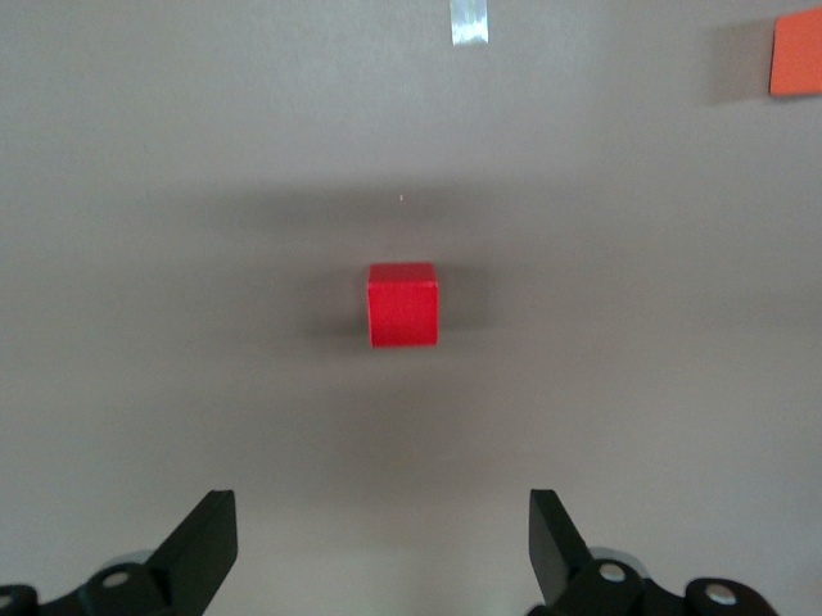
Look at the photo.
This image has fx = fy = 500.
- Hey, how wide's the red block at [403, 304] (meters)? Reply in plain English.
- The red block at [403, 304]: about 0.049 m.
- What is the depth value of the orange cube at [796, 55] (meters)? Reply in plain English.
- About 0.326 m.
